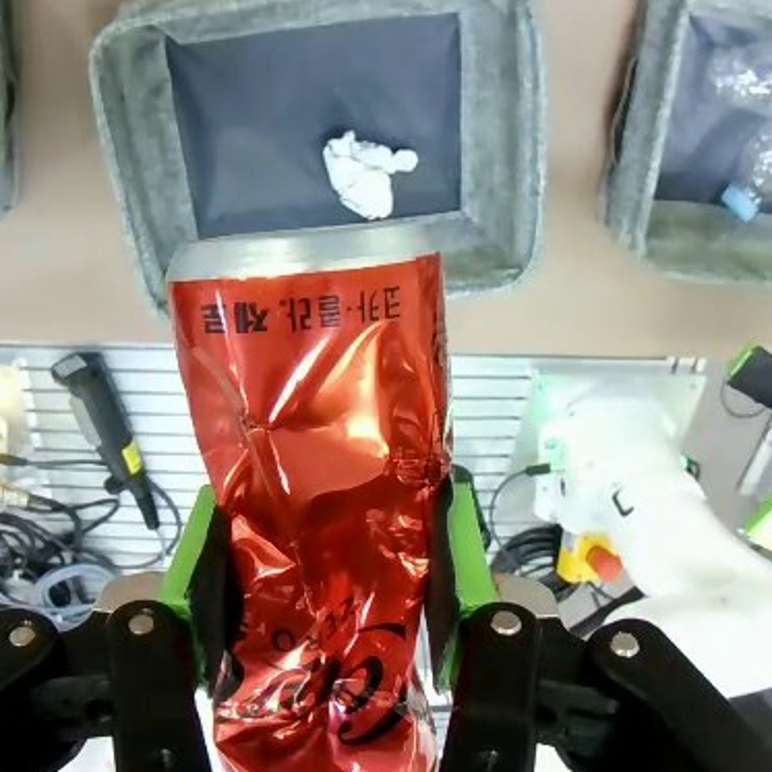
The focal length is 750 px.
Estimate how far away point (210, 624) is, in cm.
12.4
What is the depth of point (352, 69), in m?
0.510
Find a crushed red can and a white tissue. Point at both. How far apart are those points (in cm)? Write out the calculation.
Crushed red can: at (313, 365), depth ≈ 12.9 cm
White tissue: at (359, 166), depth ≈ 53.1 cm
Offset across the image ≈ 14.5 cm
Depth offset = 53.1 - 12.9 = 40.2 cm
Straight-line distance = sqrt(offset across the image^2 + depth offset^2) = sqrt(14.5^2 + 40.2^2) = 42.7 cm
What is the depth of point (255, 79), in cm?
50.9
